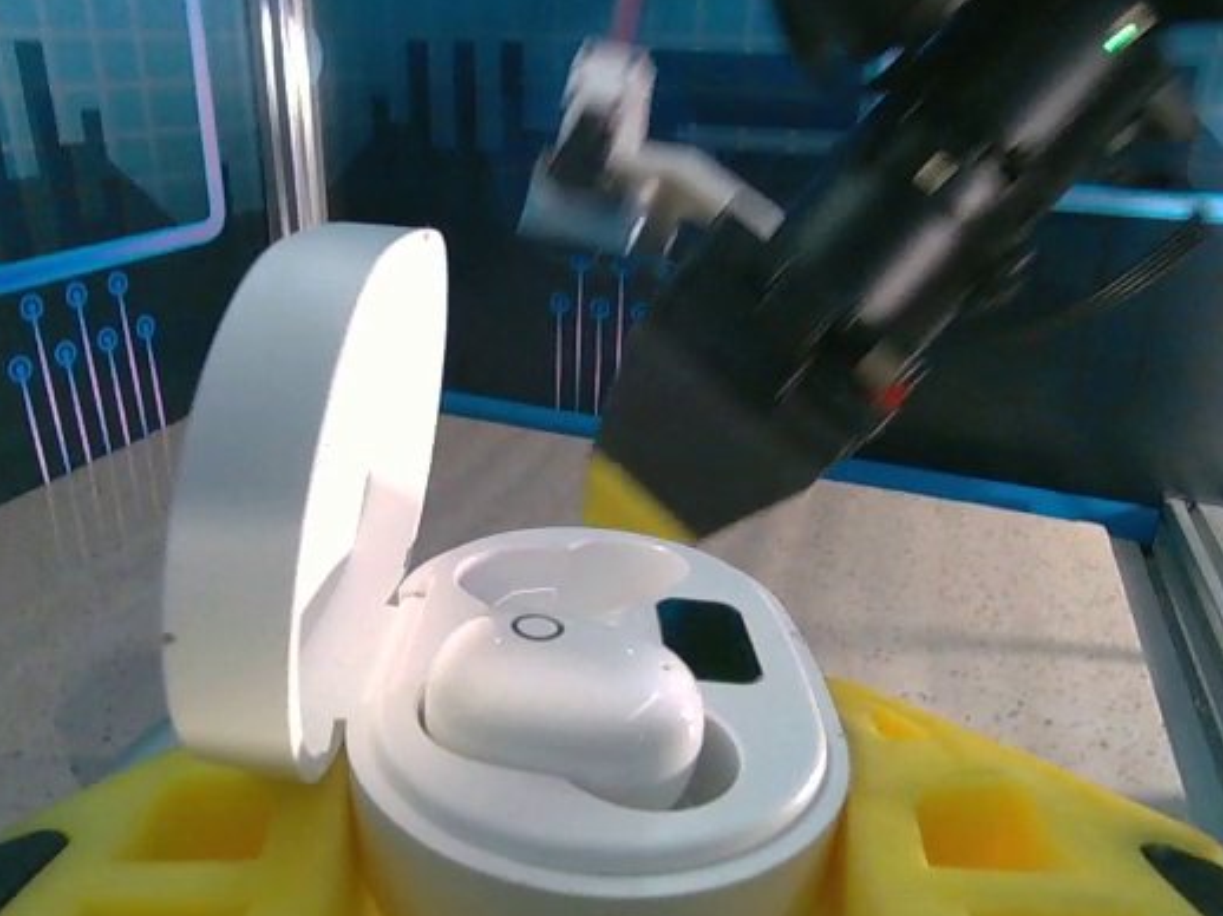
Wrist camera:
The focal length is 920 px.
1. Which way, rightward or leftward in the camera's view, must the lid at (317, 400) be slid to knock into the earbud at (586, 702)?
rightward
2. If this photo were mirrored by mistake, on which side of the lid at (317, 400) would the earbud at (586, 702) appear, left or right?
left
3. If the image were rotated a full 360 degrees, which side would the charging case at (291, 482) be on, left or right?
left
